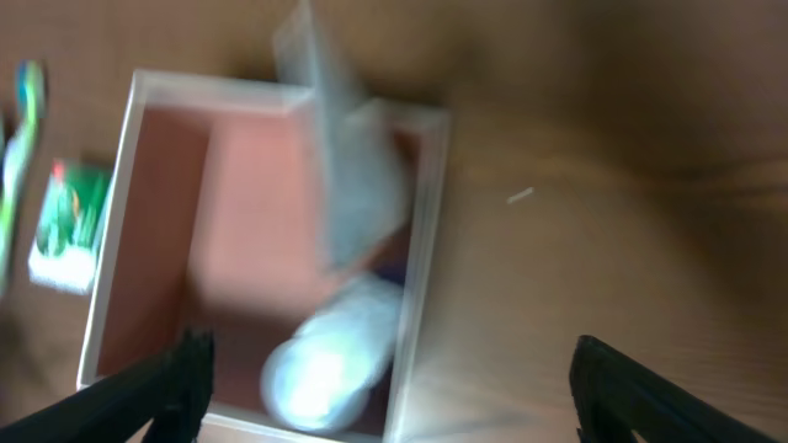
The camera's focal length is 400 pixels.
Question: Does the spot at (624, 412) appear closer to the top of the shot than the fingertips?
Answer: no

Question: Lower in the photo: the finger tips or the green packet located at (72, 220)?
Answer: the finger tips

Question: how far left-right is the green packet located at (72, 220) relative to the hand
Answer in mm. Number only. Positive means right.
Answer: -261

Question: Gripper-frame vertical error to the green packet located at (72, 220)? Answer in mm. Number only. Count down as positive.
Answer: 63

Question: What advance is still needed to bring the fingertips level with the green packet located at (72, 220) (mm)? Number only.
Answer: 219

